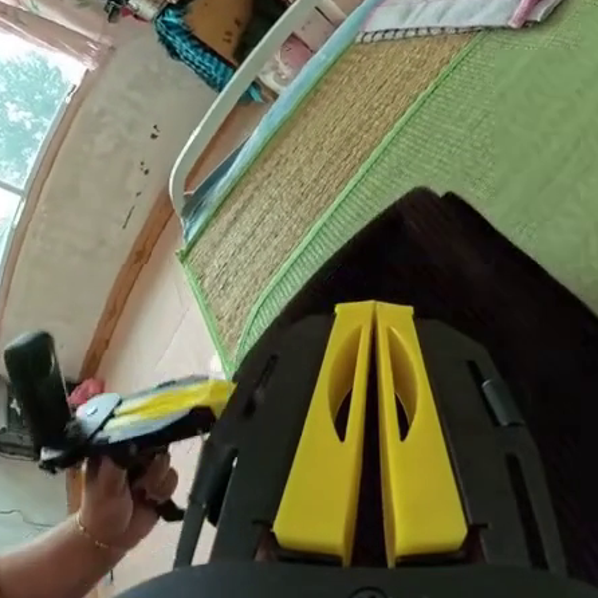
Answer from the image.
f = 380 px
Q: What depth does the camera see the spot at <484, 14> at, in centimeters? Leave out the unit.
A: 45.4
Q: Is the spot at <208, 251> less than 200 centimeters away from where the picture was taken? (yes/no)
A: Yes.
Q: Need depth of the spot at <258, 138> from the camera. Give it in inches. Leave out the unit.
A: 34.8
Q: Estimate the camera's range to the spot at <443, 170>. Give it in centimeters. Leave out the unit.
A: 45.7
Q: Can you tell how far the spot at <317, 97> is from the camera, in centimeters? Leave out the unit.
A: 77.2
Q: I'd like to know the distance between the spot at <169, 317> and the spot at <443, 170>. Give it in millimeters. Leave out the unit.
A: 2802
